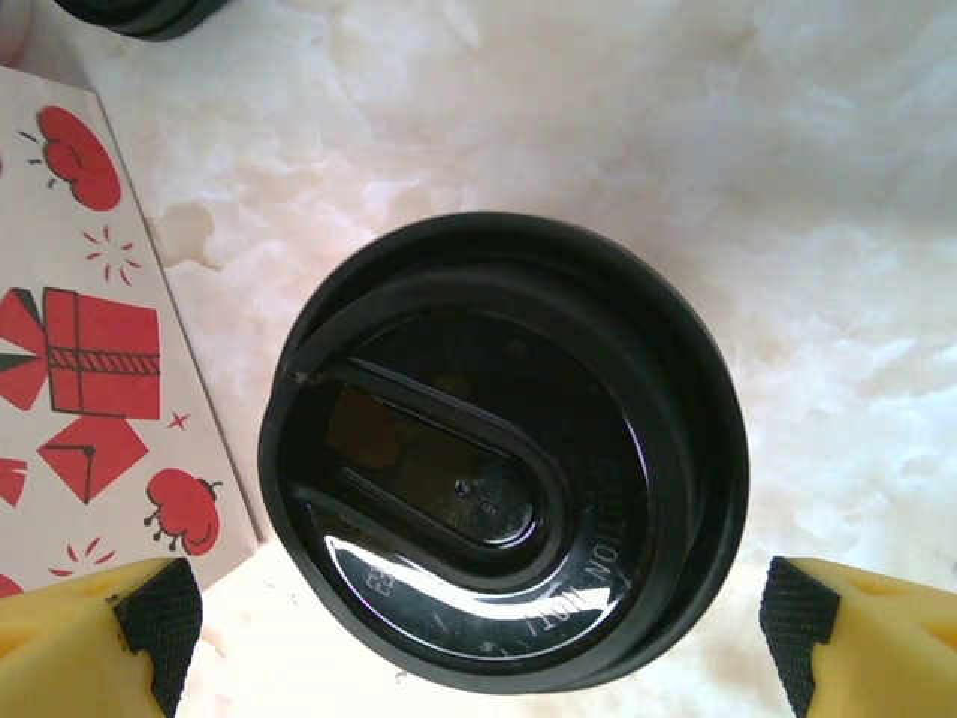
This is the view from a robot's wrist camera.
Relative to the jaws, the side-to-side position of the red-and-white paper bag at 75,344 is 0.146 m left.
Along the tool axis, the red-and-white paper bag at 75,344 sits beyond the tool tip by 0.125 m.
